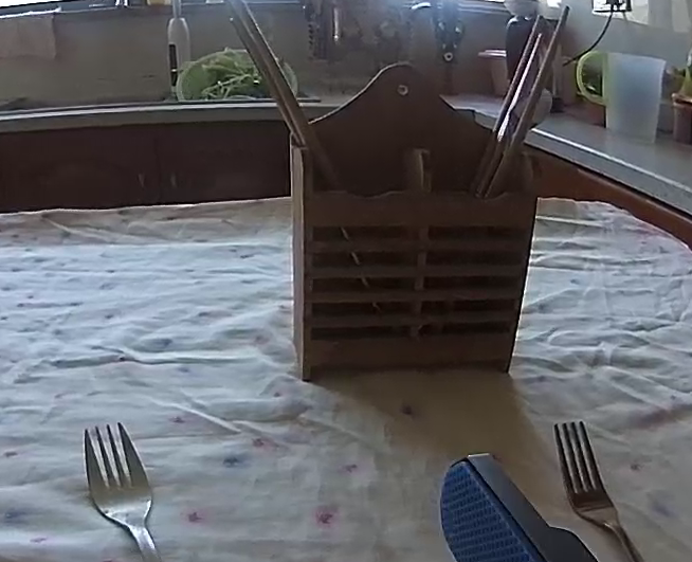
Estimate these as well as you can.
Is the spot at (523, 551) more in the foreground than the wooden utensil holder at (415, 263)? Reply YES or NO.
YES.

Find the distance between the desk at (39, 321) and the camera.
17.5 in.

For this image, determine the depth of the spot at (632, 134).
46.4 in.

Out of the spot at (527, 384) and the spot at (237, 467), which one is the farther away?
The spot at (527, 384).

